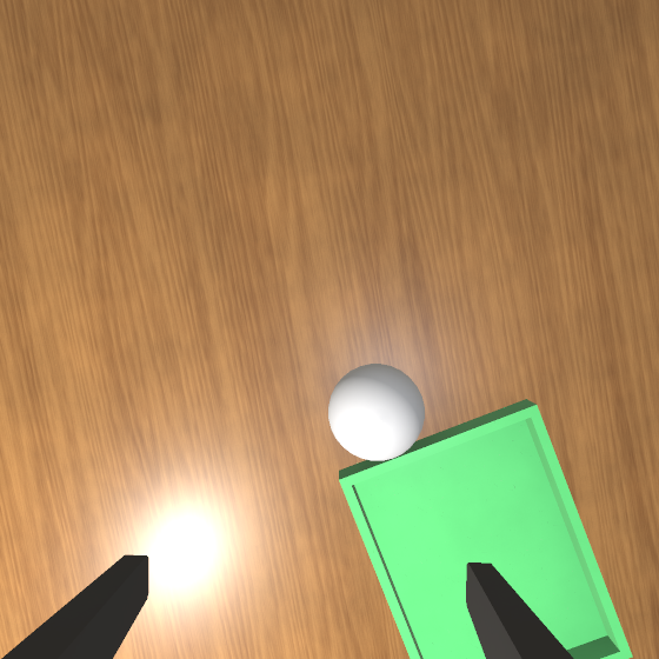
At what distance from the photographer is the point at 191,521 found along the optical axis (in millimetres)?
431

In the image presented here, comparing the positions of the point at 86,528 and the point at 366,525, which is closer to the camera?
the point at 366,525

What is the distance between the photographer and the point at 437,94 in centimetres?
40.9

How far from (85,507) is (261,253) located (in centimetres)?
23.9

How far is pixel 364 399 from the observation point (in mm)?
359

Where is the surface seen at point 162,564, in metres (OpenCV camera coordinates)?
(-0.129, 0.182, 0.433)

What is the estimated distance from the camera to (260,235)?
16.44 inches

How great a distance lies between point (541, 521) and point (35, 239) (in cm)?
43.7

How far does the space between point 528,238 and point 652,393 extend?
149 mm

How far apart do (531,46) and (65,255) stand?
0.38 m

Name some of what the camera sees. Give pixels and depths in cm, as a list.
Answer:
- tray (481, 519): 42.2 cm
- ball (375, 412): 35.6 cm

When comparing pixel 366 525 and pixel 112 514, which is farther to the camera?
pixel 112 514

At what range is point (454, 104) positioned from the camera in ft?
1.34

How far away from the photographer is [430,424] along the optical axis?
0.42 meters

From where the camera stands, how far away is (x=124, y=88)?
414mm

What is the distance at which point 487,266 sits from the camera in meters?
0.41

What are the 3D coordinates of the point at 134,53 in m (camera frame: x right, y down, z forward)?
(-0.144, -0.204, 0.412)
